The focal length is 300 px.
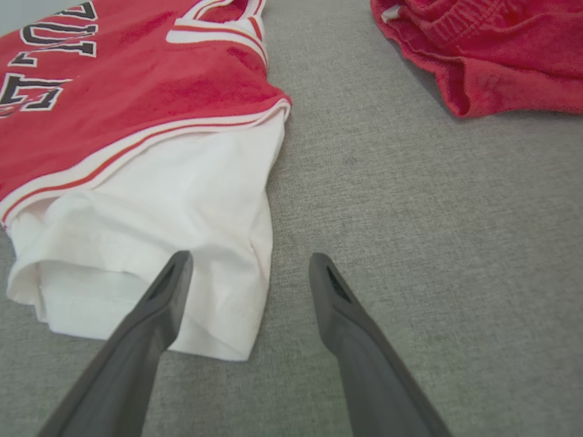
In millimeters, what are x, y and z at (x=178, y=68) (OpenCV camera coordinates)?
(-66, -87, 166)

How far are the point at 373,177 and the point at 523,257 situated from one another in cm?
6.6

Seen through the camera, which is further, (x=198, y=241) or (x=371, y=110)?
(x=371, y=110)

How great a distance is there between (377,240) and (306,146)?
60 mm

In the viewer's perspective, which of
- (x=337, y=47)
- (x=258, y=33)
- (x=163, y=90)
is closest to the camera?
(x=163, y=90)

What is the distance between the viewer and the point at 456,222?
0.134 metres

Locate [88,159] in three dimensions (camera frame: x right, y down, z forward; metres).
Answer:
(-0.105, -0.031, 0.141)

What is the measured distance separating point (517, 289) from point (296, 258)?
0.273ft

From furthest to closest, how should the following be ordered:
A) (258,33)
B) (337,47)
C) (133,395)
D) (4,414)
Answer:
(337,47) > (258,33) > (4,414) > (133,395)

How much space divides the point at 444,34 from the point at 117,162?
17.9 centimetres

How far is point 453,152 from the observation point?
154 mm

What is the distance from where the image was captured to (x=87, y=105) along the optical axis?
0.173 metres

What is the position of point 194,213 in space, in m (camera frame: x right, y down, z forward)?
(-0.039, -0.002, 0.115)

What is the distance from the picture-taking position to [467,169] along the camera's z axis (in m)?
0.149

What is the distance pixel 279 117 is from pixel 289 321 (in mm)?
98

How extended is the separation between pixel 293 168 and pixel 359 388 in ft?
0.339

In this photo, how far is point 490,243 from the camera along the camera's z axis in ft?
0.424

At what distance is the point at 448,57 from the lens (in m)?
0.163

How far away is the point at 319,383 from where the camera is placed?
0.105 meters

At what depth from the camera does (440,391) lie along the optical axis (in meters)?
0.105

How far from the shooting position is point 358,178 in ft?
0.480

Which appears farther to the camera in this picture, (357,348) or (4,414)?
(4,414)

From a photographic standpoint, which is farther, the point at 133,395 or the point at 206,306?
the point at 206,306
